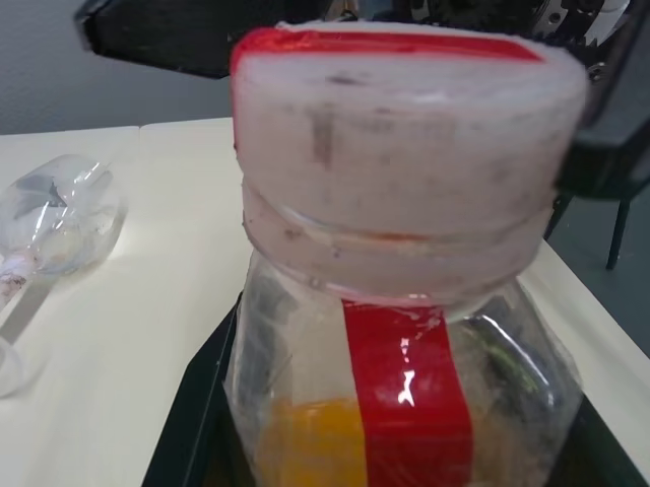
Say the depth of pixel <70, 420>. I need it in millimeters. 202 mm
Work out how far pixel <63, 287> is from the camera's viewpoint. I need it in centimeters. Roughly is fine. 28 cm
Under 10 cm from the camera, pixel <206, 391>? Yes
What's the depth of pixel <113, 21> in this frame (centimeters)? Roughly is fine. 6 cm
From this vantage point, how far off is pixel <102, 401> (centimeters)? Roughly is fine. 21 cm
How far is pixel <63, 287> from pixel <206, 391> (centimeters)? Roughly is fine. 27 cm
